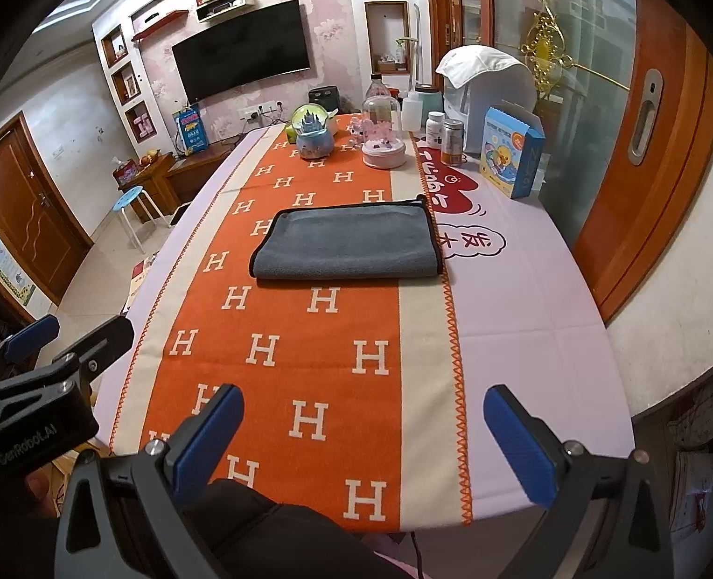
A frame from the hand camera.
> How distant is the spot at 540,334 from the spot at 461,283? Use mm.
Approximately 141 mm
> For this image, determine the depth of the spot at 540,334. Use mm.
Approximately 335 mm
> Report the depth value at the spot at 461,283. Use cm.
Approximately 40.5 cm
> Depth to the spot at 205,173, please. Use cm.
Approximately 202.1 cm
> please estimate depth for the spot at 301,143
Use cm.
Approximately 68.2 cm
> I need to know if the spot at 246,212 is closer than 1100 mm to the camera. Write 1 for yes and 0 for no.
1
